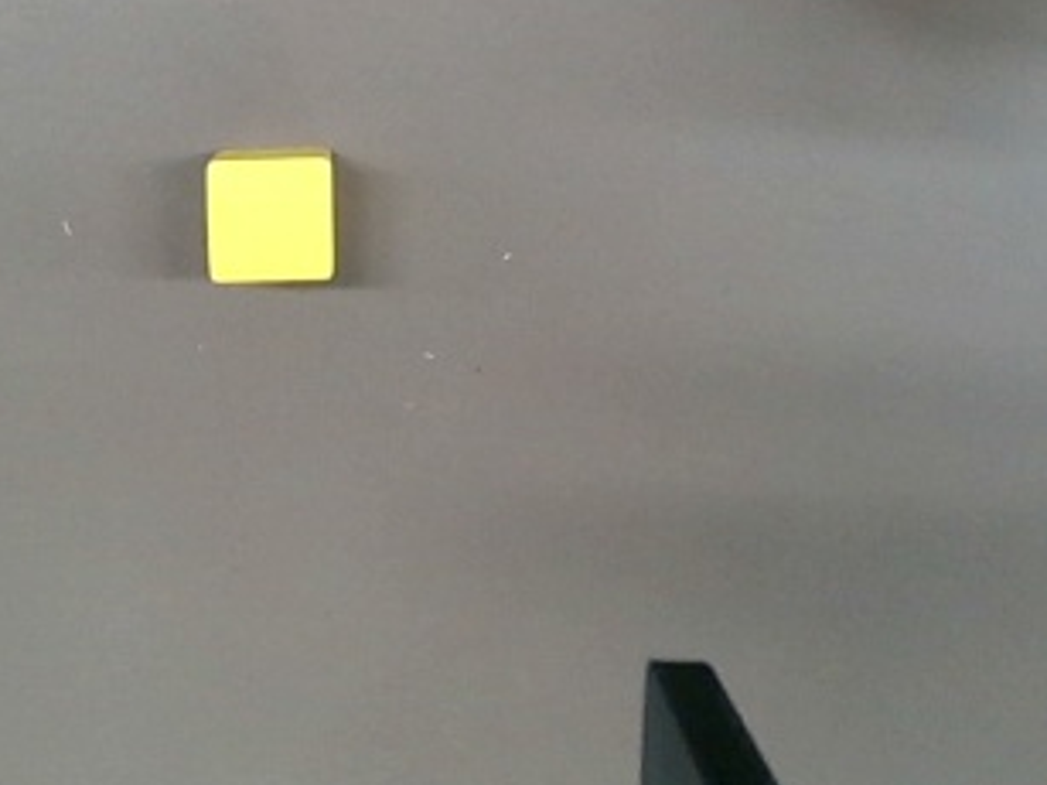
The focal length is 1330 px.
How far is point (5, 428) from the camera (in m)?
0.588
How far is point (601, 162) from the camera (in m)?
0.573
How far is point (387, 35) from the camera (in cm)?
56.5
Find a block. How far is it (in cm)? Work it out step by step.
Pixel: (267, 199)
Endpoints: (271, 151), (271, 281)
Span in the image = 281 − 151 = 130 px
Physical span ≈ 5.2 cm
Depth = focal length × physical span / span in the image = 1330 × 5.2 / 130 = 53.2 cm
